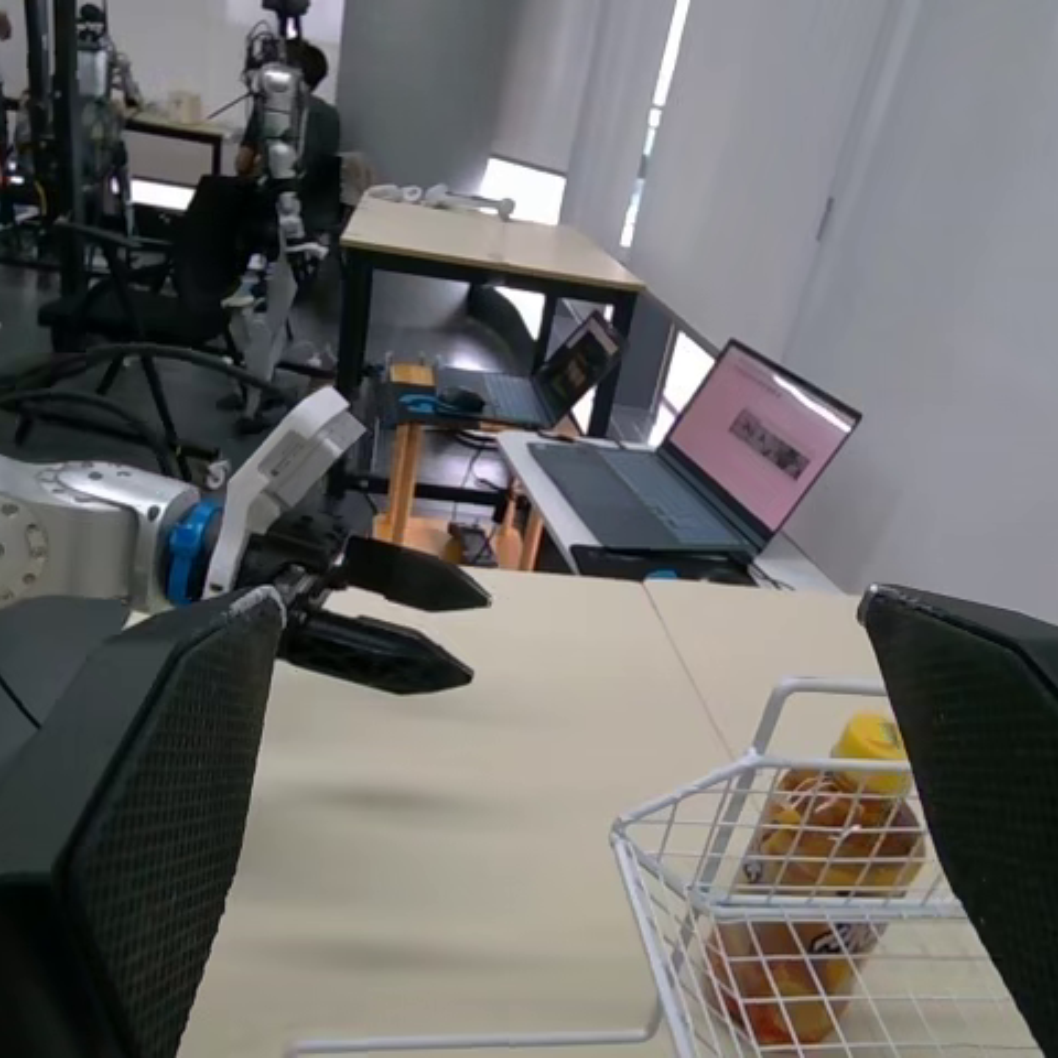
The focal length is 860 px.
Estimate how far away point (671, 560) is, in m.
1.07
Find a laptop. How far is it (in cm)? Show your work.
Position in the image: (757, 435)
Endpoints: (591, 528), (836, 401)
Size in pixels = sqrt((836 - 591)^2 + (528 - 401)^2) = 276 px
True size ≈ 36.1 cm
Depth = focal length * true size / size in pixels = 860 * 36.1 / 276 = 112.5 cm
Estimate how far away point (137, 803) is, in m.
0.07
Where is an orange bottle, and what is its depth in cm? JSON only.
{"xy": [834, 854], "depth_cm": 32.4}
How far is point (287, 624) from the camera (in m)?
0.36
